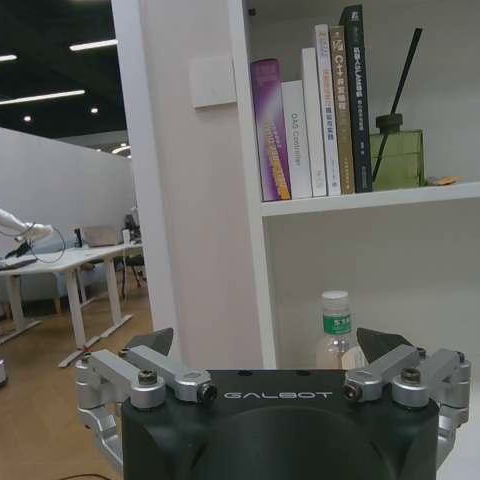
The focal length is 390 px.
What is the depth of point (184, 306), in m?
0.828
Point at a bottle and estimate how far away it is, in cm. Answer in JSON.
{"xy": [338, 350], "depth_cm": 56.3}
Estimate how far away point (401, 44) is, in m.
0.711
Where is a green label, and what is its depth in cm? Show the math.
Position in the image: (336, 324)
Endpoints: (323, 325), (350, 324)
Size in pixels = √((350 − 323)² + (325 − 324)²) = 27 px
Actual size ≈ 3.9 cm
Depth = focal length × actual size / size in pixels = 390 × 3.9 / 27 = 56.3 cm
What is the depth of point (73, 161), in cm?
559.9
